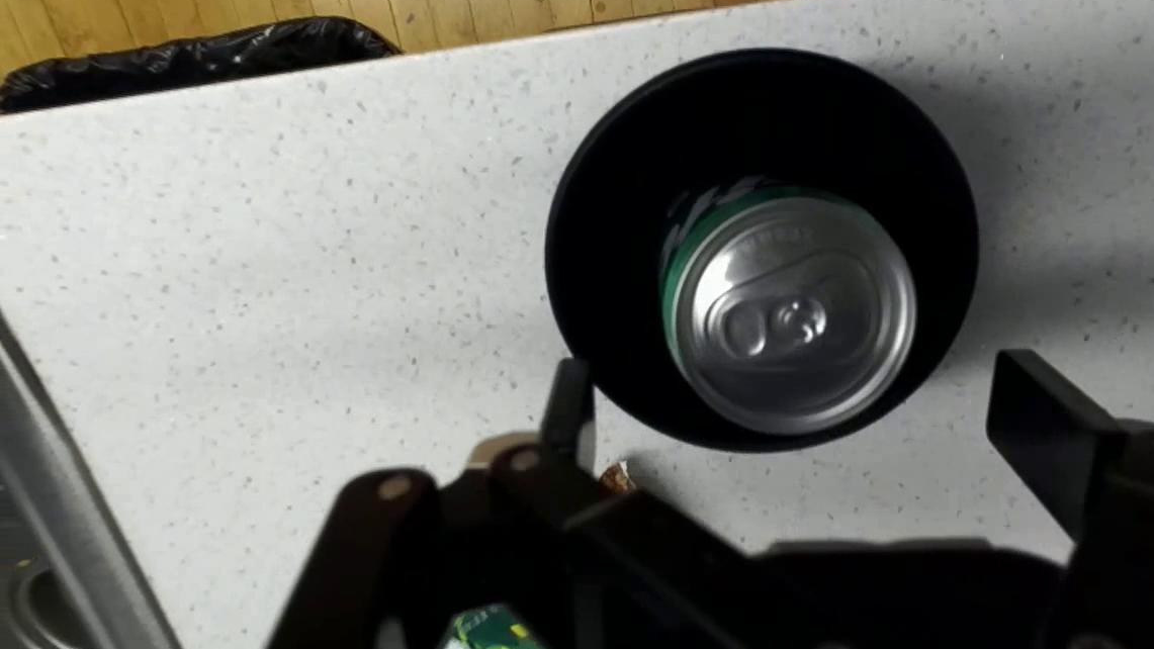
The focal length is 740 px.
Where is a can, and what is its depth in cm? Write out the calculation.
Position in the image: (789, 291)
Edge pixels: (660, 305), (915, 305)
Apparent size = 915 − 660 = 255 px
Actual size ≈ 5.9 cm
Distance from the camera = focal length × actual size ÷ apparent size = 740 × 5.9 ÷ 255 = 17.1 cm
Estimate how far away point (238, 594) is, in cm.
36.0
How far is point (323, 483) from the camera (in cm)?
33.1
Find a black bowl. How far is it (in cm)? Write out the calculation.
Position in the image: (784, 114)
Edge pixels: (545, 250), (977, 250)
Apparent size = 977 − 545 = 432 px
Actual size ≈ 12.6 cm
Distance from the camera = focal length × actual size ÷ apparent size = 740 × 12.6 ÷ 432 = 21.6 cm
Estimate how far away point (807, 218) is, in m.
0.166
